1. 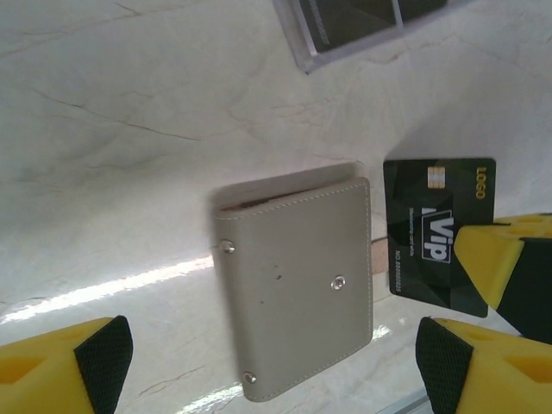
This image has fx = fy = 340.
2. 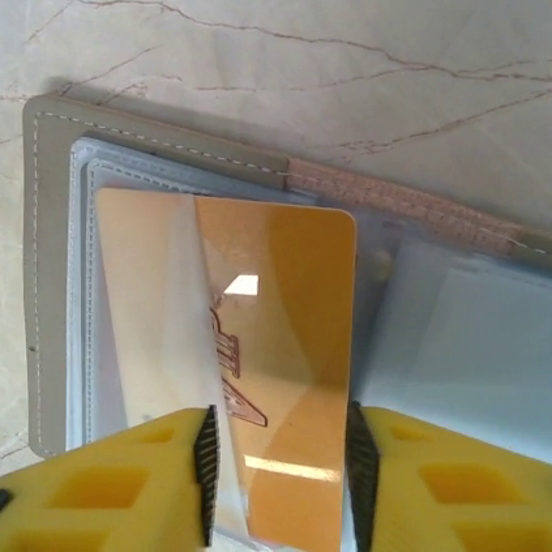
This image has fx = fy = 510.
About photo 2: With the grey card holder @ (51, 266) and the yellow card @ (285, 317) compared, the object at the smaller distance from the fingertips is the yellow card.
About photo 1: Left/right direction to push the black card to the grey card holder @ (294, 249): left.
